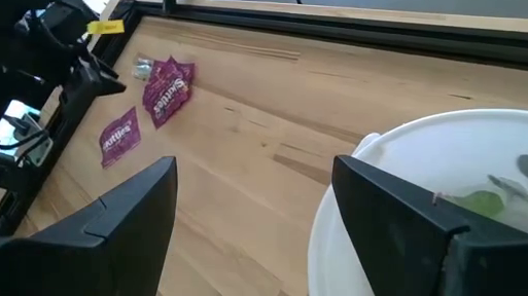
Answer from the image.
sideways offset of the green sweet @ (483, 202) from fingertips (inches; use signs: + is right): 6
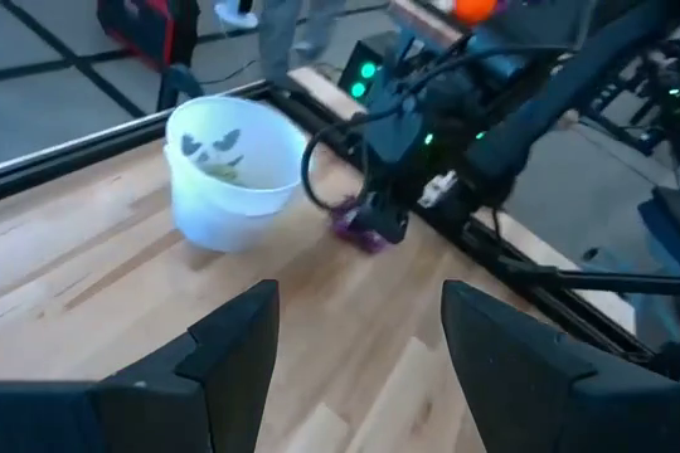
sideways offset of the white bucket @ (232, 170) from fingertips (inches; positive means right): -5
